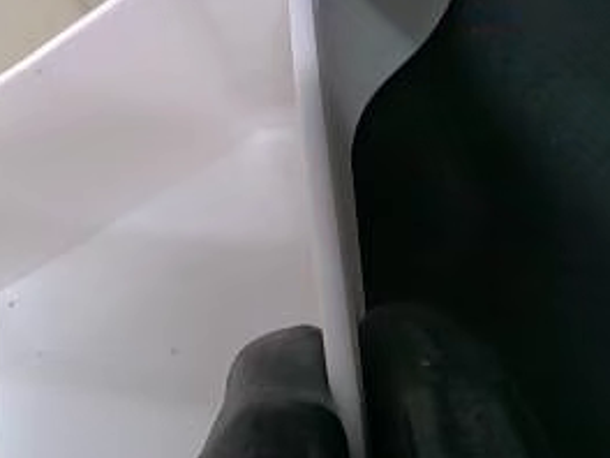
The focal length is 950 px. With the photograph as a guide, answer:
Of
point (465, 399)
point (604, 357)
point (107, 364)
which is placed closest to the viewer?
point (465, 399)

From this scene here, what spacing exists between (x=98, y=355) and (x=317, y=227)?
5.8 cm

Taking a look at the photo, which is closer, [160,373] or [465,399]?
[465,399]

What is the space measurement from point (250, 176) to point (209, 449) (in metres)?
0.07

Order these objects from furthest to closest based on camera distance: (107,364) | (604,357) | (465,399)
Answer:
(107,364) → (604,357) → (465,399)

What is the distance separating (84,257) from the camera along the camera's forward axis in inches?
5.44

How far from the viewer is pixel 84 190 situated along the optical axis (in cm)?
13.2

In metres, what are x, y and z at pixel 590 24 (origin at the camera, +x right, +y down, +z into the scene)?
(0.036, -0.026, 0.123)

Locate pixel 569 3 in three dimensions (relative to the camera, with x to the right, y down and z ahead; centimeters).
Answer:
(3.4, -2.9, 12.5)

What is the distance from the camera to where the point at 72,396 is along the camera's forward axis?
0.421ft

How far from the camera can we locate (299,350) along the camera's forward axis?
8.0 cm

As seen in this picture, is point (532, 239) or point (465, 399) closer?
point (465, 399)

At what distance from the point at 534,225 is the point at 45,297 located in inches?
2.80

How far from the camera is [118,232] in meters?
0.14

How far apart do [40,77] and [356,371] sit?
0.196 ft

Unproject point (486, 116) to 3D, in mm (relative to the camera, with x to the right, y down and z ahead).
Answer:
(23, -14, 119)

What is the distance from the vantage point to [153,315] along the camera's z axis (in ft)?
0.43

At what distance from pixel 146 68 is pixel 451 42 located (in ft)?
0.13

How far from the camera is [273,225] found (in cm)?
12.9

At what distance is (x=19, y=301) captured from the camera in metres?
0.14

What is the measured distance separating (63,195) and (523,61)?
64mm

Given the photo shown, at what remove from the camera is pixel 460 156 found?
11.8 centimetres

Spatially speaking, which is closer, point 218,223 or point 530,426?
point 530,426
